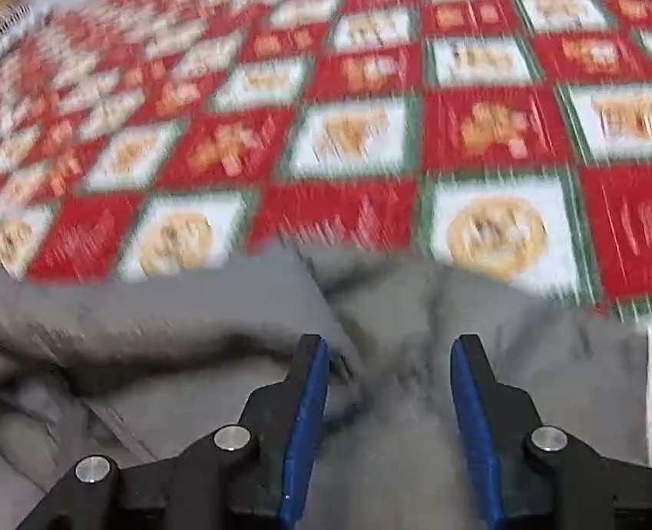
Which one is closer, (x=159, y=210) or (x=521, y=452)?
(x=521, y=452)

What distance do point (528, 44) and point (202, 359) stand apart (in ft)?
1.160

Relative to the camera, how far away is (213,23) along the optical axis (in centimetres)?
57.0

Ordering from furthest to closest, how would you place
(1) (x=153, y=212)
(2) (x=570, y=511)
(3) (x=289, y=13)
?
(3) (x=289, y=13) > (1) (x=153, y=212) > (2) (x=570, y=511)

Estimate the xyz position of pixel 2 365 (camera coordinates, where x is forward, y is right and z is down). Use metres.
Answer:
(0.201, -0.170, 0.055)

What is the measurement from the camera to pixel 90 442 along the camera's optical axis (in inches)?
7.56

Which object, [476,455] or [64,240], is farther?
[64,240]

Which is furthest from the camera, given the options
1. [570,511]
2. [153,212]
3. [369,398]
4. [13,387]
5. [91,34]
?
[91,34]

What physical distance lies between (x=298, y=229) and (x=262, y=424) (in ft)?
0.630

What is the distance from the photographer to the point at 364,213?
0.265 meters

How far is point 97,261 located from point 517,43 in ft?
1.231

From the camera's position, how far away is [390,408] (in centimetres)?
15.6

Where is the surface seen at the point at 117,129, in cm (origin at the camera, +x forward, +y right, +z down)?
(42.6, -21.2, -12.9)

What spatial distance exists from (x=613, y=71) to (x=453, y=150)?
6.31 inches

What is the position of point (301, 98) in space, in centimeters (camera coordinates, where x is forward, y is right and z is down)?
(36.5, -2.2, -13.3)

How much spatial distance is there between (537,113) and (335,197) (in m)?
0.148

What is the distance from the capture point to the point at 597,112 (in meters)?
0.269

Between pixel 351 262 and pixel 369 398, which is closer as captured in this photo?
pixel 369 398

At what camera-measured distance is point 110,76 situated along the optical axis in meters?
0.556

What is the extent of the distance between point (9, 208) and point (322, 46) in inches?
14.51

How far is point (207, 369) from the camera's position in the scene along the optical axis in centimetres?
17.8

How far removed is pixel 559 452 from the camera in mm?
67

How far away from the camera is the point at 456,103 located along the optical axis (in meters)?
0.311
